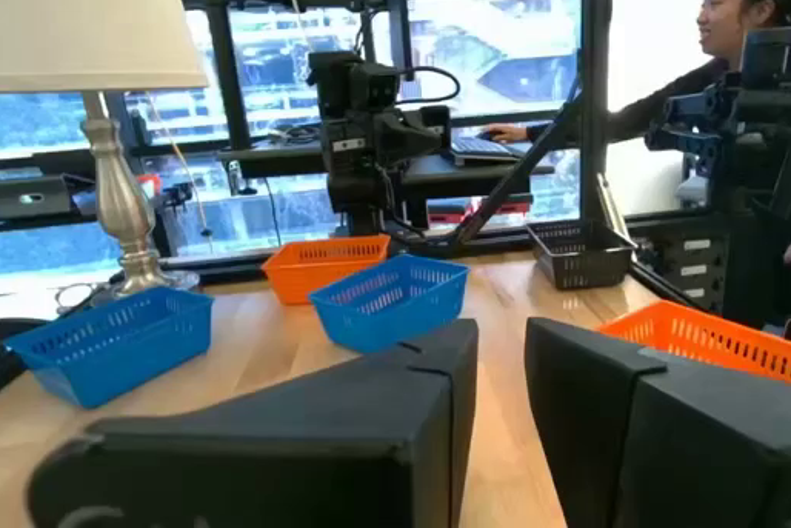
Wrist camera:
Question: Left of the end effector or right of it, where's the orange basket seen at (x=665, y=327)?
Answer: I'd say right.

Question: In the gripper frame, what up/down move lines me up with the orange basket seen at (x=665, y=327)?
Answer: Move 15.3cm down.

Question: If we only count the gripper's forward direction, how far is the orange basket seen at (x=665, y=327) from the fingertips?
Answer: Around 29.4cm to go.

